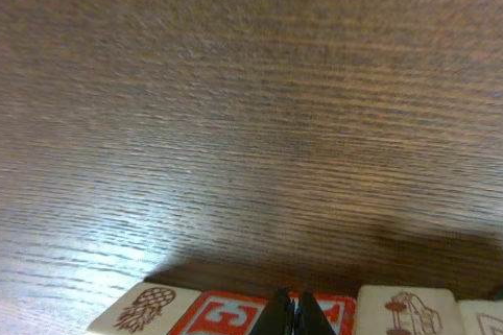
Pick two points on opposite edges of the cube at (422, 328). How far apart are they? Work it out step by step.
Real size ≈ 2.9 cm
Edges: (354, 328), (463, 328)
Apparent size = 463 − 354 = 109 px
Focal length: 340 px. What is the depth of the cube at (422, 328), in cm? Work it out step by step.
Depth = focal length × real size ÷ apparent size = 340 × 2.9 ÷ 109 = 9.0 cm
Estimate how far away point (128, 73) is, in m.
0.12
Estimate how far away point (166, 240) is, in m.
0.13
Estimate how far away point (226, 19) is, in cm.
10.0
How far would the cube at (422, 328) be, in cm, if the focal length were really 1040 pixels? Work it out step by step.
Depth = focal length × real size ÷ apparent size = 1040 × 2.9 ÷ 109 = 27.7 cm
